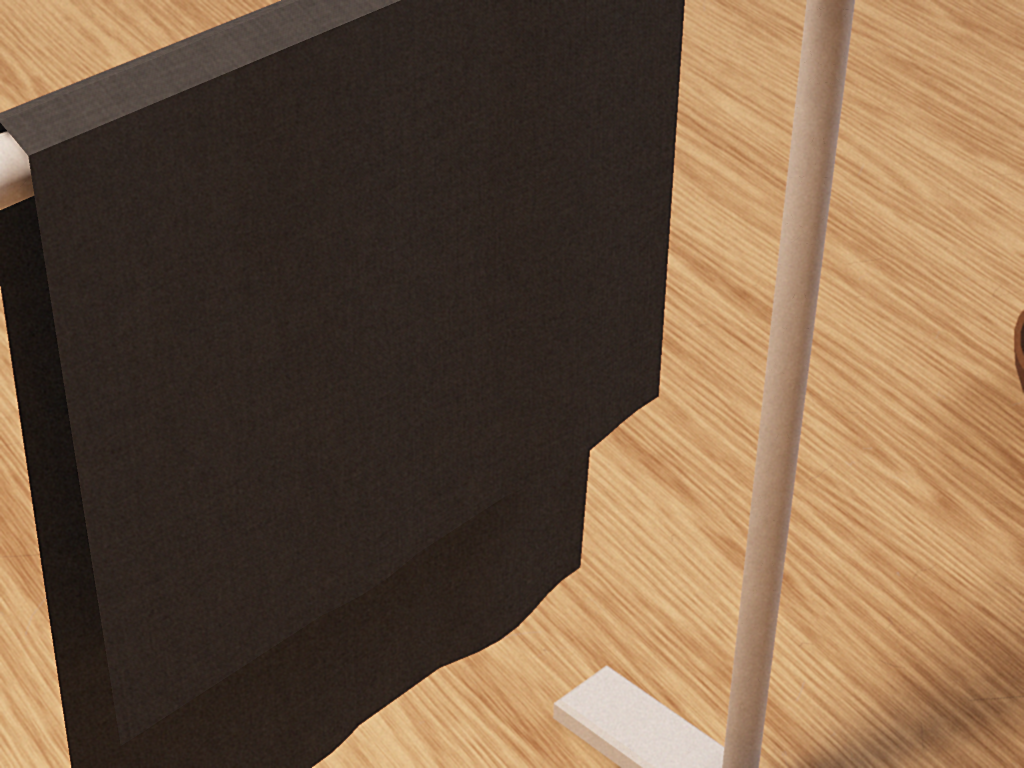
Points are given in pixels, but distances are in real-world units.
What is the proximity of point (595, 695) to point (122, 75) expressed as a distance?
45.7 cm

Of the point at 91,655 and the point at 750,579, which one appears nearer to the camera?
the point at 91,655

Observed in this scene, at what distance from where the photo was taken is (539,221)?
0.522m

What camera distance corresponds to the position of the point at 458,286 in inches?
20.15

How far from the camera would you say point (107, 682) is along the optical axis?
1.685 feet

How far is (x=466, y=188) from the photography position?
1.633 ft

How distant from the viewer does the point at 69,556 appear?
484 mm

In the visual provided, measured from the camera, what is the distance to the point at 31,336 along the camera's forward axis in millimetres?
445

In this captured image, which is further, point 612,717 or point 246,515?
point 612,717

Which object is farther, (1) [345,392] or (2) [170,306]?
(1) [345,392]

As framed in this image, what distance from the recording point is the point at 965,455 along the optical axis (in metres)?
0.966

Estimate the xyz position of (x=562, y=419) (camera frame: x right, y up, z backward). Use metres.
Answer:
(0.013, -0.009, -0.564)

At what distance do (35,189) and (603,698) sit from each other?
1.522ft

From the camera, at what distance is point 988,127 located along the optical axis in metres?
1.207

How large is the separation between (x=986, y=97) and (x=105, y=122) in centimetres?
90.6

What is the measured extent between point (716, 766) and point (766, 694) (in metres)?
0.058

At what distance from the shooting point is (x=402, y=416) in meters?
0.515

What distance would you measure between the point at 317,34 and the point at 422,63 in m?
0.034

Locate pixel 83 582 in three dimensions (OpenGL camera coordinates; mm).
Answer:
(-99, -46, -491)

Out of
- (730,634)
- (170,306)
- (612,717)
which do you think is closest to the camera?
(170,306)

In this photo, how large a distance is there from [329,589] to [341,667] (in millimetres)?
68

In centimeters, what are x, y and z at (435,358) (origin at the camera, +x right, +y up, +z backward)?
(-1.9, 0.6, -51.7)

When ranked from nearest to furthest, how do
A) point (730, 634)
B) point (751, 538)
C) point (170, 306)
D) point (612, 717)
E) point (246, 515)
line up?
1. point (170, 306)
2. point (246, 515)
3. point (751, 538)
4. point (612, 717)
5. point (730, 634)
